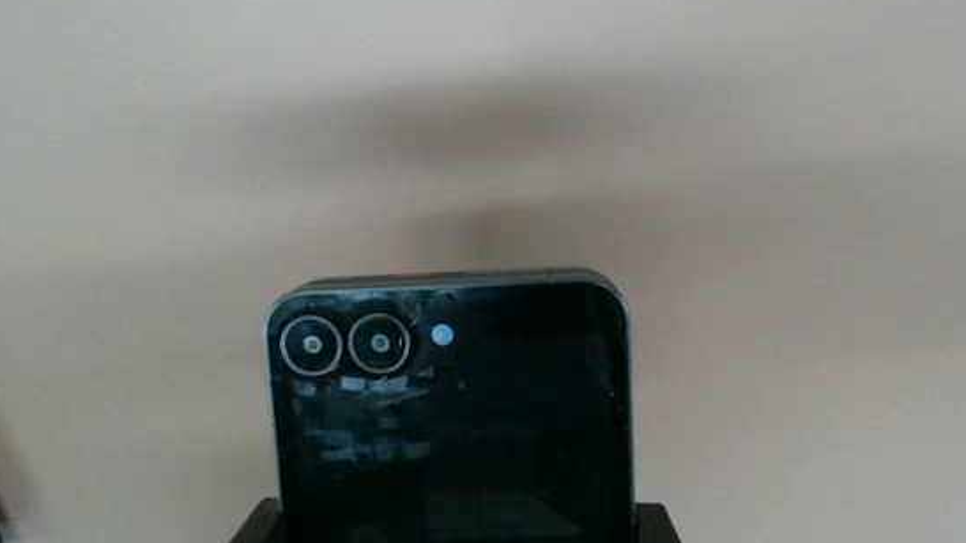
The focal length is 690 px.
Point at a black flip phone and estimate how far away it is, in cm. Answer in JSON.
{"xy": [452, 409], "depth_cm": 14.0}
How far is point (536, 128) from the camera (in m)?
0.265
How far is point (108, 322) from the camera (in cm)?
28.5
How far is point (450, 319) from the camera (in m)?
0.138
